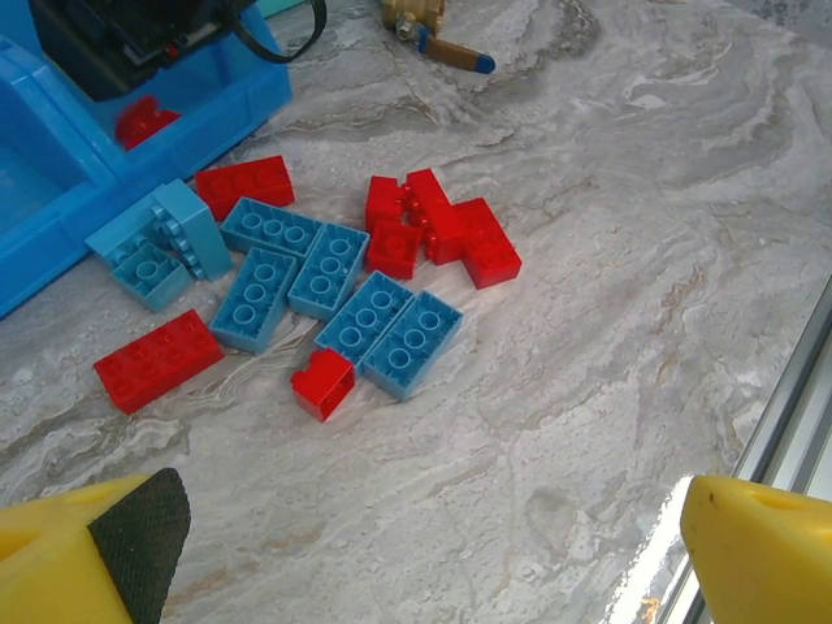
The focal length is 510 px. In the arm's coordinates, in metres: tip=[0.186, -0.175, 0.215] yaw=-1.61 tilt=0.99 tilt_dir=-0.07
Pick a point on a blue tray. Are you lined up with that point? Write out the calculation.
Blue tray: at (33, 247)
Where the gripper would land if lowered vertically: (408, 579)
Gap right in the image ≈ -0.225 m
Gap up in the image ≈ 0.165 m
Image right, in the arm's axes = (cos(yaw), sin(yaw)) = (cos(-1.61), sin(-1.61)) = (-0.039, -0.999)
Image up, in the arm's axes = (-sin(yaw), cos(yaw)) = (0.999, -0.039)
Move = gap right × image right + gap up × image up = -0.225 × (-0.039, -0.999) + 0.165 × (0.999, -0.039) = (0.174, 0.218) m
New position = tip + move = (0.186, -0.175) + (0.174, 0.218) = (0.360, 0.043) m
Distance to move = √(0.174² + 0.218²) = 0.279 m
Lined up (within 0.02 m)? 0.279 ≥ 0.02, so no
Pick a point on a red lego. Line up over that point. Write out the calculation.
Red lego: at (143, 120)
Where the gripper would land if lowered vertically: (408, 579)
Gap right in the image ≈ -0.204 m
Gap up in the image ≈ 0.295 m
Image right, in the arm's axes = (cos(yaw), sin(yaw)) = (cos(-1.61), sin(-1.61)) = (-0.039, -0.999)
Image up, in the arm's axes = (-sin(yaw), cos(yaw)) = (0.999, -0.039)
Move = gap right × image right + gap up × image up = -0.204 × (-0.039, -0.999) + 0.295 × (0.999, -0.039) = (0.303, 0.192) m
New position = tip + move = (0.186, -0.175) + (0.303, 0.192) = (0.489, 0.017) m
Distance to move = √(0.303² + 0.192²) = 0.359 m
Lined up already (within 0.02 m)? 0.359 ≥ 0.02, so no
